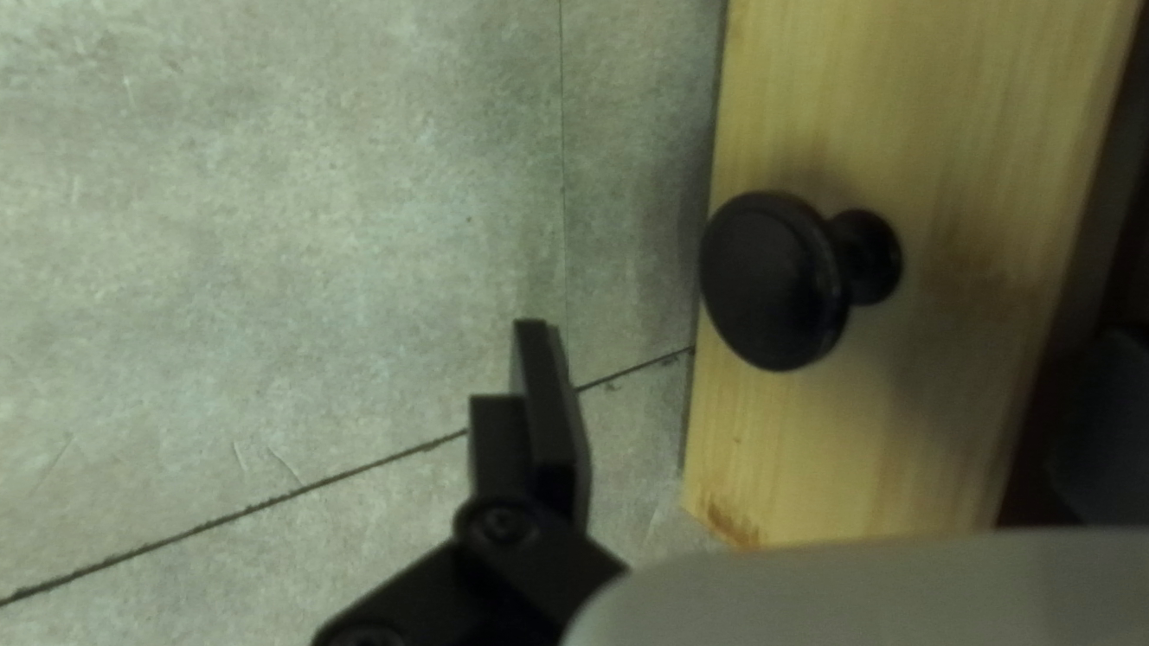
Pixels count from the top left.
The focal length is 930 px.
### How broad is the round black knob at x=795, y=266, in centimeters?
3.1 cm

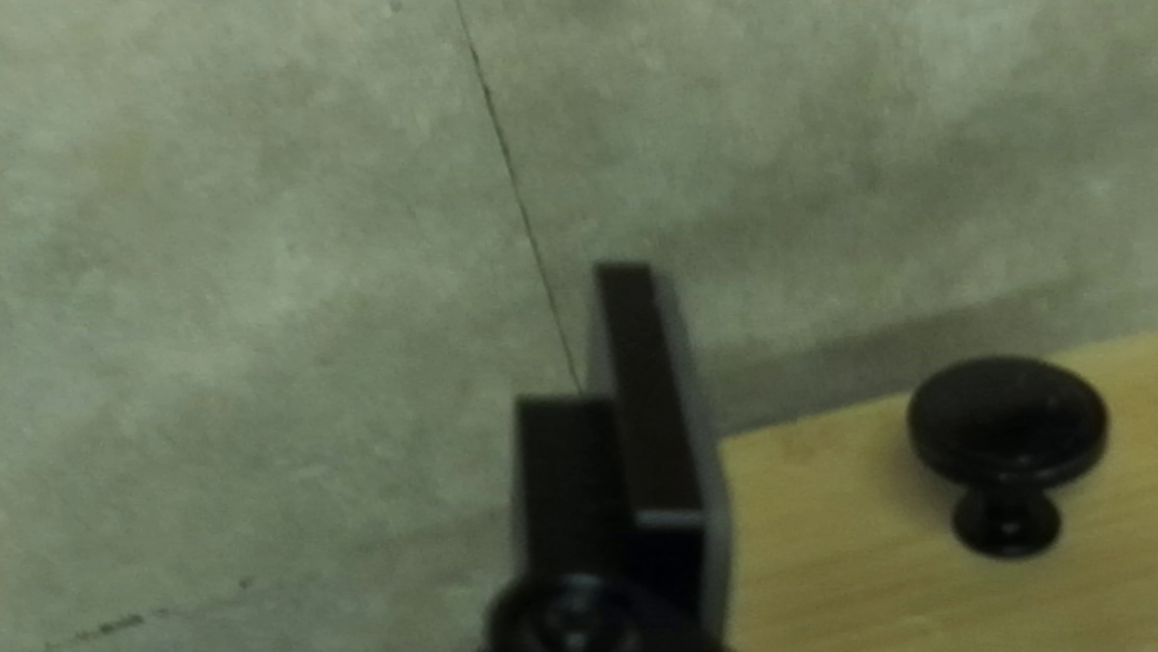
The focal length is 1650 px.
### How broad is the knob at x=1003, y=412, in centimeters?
2.7 cm

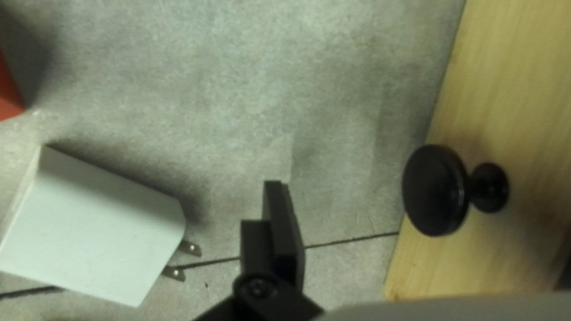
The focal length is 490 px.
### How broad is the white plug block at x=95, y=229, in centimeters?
5.3 cm

